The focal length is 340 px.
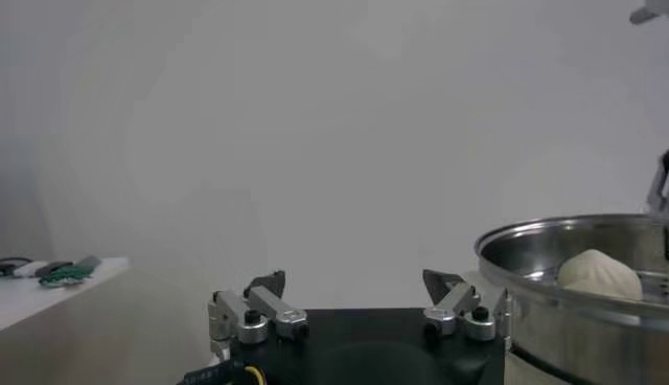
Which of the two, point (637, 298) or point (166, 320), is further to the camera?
point (166, 320)

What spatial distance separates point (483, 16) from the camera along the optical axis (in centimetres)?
60.5

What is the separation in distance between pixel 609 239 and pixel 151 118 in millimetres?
771

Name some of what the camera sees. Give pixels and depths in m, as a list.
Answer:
- steamer (564,313): 0.250 m
- baozi (597,277): 0.359 m

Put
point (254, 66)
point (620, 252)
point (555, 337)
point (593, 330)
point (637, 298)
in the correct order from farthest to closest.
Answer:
point (254, 66) → point (620, 252) → point (637, 298) → point (555, 337) → point (593, 330)

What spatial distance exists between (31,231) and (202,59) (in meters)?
0.499

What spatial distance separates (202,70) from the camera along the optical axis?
64.1 cm

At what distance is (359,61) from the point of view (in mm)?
625

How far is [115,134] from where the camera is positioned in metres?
0.663

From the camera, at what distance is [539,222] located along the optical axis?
45.2cm

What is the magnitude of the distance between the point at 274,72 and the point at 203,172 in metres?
0.233

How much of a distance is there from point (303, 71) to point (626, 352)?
1.914 ft

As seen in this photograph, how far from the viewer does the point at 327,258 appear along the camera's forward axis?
0.670m

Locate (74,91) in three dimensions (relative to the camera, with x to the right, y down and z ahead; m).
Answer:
(-0.509, -0.201, 0.657)

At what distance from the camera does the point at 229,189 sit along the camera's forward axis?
66.5cm

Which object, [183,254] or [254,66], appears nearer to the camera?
[254,66]

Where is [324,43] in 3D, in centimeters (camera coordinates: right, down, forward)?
(-2.4, -27.7, 62.5)

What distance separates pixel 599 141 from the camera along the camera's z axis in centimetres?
62.0
